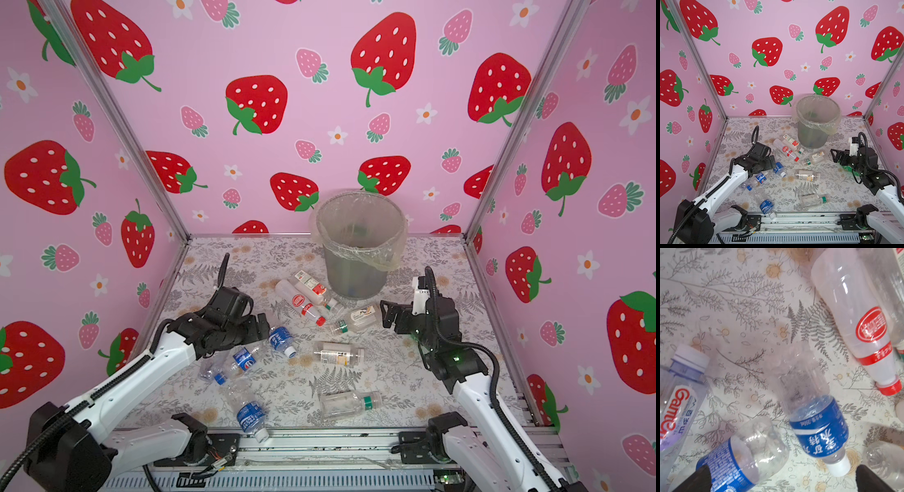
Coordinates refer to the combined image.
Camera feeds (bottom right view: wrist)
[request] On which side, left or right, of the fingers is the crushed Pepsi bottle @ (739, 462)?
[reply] Left, as far as I can tell.
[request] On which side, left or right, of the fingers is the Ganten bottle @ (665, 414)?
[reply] Left, as far as I can tell.
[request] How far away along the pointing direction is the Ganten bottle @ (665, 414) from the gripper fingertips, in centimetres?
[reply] 5.3 cm in the pointing direction.
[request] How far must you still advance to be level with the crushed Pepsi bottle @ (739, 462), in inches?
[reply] 1.6 in in the pointing direction.
